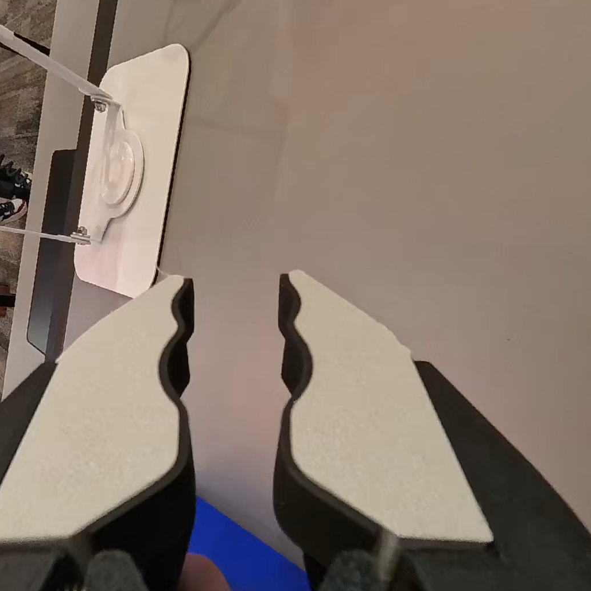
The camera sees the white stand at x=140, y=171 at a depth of 41.7 centimeters.
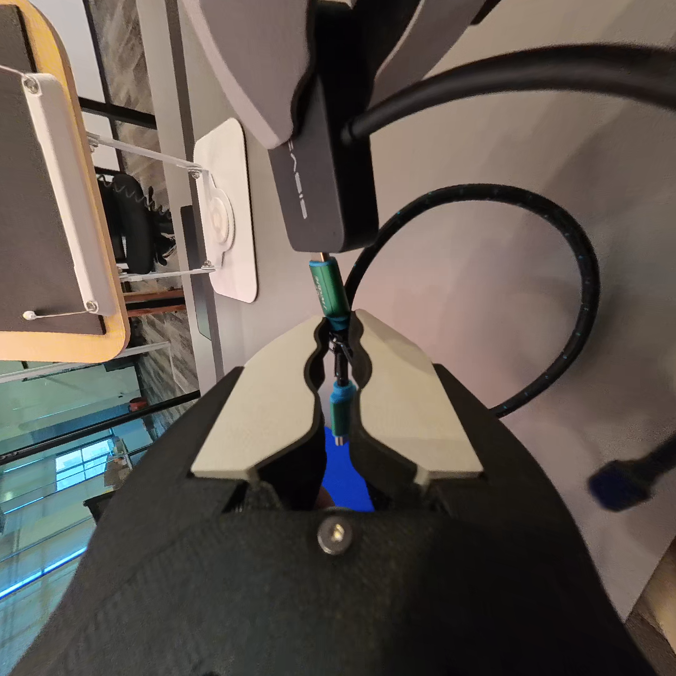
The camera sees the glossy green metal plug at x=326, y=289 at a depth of 12.3 centimeters.
